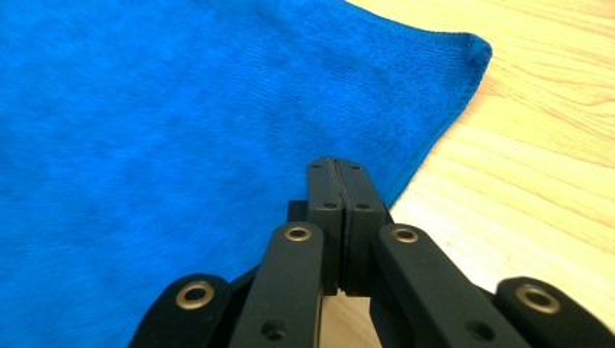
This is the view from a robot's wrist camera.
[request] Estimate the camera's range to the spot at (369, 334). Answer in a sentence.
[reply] I'd estimate 0.104 m.
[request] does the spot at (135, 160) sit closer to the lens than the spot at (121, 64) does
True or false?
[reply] True.
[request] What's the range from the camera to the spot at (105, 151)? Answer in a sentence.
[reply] The spot at (105, 151) sits about 0.140 m away.
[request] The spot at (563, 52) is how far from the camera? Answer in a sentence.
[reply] I'd estimate 0.159 m.
